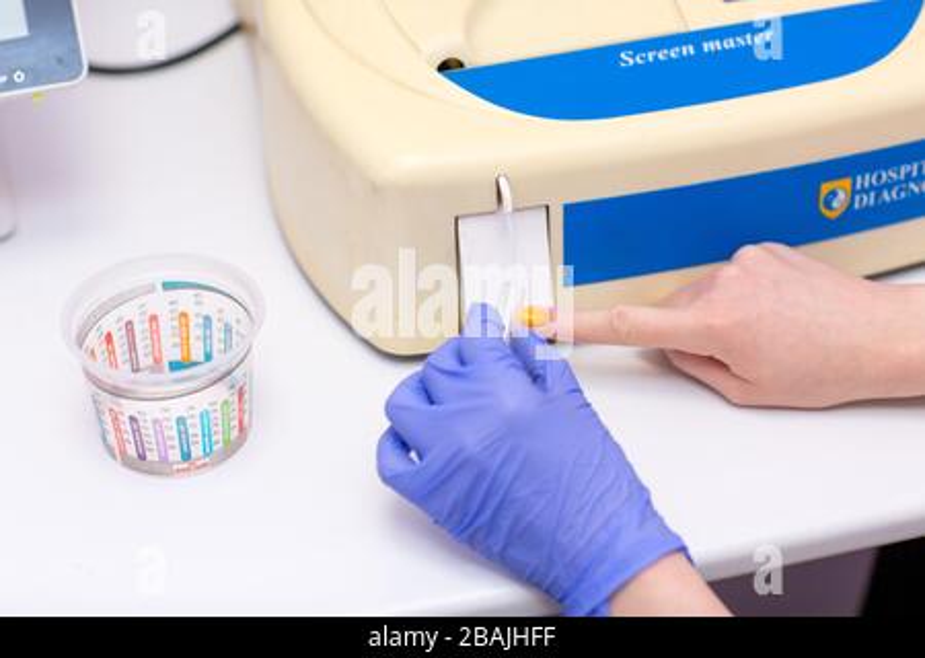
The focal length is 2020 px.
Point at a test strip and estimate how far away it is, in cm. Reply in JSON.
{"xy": [506, 262], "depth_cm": 91.3}
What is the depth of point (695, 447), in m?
0.905
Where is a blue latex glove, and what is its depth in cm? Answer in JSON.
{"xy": [523, 467], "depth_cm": 84.4}
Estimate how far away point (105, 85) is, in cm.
111.0
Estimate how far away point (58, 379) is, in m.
0.940
